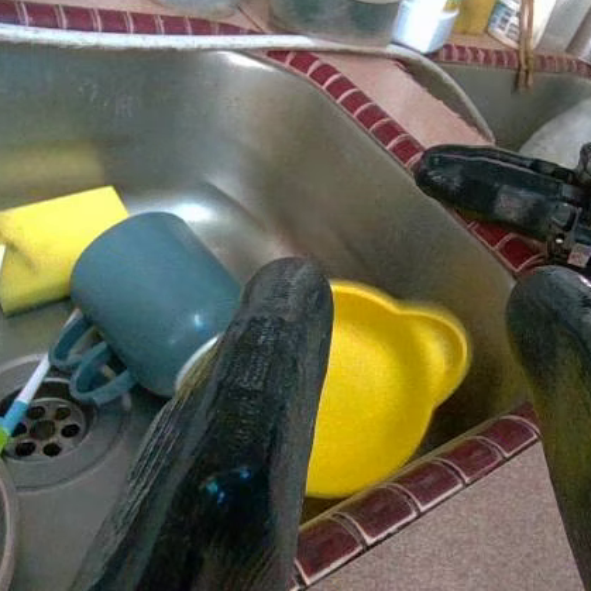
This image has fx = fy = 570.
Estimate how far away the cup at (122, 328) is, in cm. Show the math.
Actual size ≈ 11.1 cm
Opposite edges: (71, 393), (196, 238)
Size in pixels = sqrt((196 - 71)^2 + (393 - 238)^2) = 199 px
Distance from the camera = focal length * actual size / size in pixels = 570 * 11.1 / 199 = 31.8 cm
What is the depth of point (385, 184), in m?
0.357
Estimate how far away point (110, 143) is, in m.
0.382
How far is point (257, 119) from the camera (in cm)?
41.1
